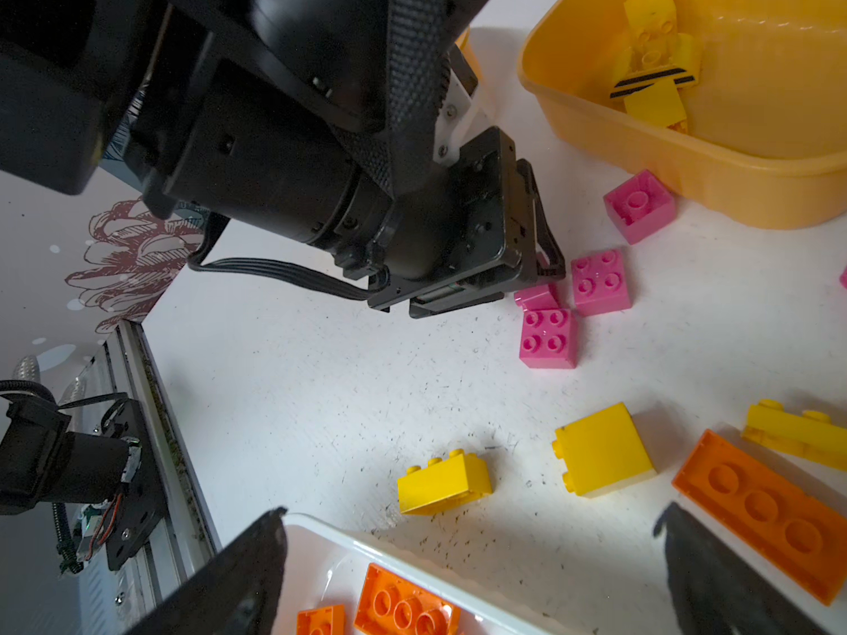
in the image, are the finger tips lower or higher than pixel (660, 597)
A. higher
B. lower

A.

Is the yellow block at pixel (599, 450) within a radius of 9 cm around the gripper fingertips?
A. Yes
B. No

B.

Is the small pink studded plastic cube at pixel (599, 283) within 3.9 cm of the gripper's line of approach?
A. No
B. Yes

A.

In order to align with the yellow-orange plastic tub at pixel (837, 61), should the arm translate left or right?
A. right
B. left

A.

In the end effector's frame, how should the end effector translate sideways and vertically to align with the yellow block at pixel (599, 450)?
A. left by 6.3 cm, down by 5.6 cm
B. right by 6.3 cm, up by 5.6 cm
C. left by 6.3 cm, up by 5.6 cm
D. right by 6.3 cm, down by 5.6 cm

D.

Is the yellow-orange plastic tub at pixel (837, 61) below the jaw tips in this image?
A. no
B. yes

A.

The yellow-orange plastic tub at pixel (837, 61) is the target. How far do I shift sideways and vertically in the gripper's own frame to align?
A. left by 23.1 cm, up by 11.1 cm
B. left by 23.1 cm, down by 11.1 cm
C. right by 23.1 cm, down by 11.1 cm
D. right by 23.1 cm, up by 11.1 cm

D.

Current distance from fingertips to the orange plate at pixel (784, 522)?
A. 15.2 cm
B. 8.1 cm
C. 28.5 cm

A.

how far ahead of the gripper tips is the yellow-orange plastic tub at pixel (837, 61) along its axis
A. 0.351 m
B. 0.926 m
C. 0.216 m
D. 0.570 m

C.

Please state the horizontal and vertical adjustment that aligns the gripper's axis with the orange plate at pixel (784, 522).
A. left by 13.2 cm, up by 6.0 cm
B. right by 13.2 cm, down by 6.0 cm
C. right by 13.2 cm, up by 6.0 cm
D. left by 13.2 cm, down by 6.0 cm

B.

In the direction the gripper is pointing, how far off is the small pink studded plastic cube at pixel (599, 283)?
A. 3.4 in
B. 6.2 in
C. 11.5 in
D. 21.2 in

B.

